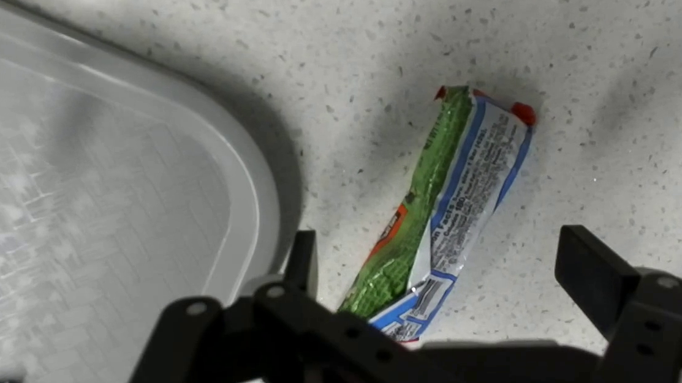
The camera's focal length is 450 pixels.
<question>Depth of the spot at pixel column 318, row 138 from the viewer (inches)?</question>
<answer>Around 7.4 in.</answer>
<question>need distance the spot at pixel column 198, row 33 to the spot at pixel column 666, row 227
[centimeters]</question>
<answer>approx 24.0 cm</answer>
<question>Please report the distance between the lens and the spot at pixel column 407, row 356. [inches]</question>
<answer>3.2 in.</answer>
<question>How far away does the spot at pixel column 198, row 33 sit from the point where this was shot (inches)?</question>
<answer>About 6.7 in from the camera.</answer>
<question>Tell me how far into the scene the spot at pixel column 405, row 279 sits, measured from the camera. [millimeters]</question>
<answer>That's 187 mm.</answer>
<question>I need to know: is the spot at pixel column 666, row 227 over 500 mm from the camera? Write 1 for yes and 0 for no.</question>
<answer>0</answer>
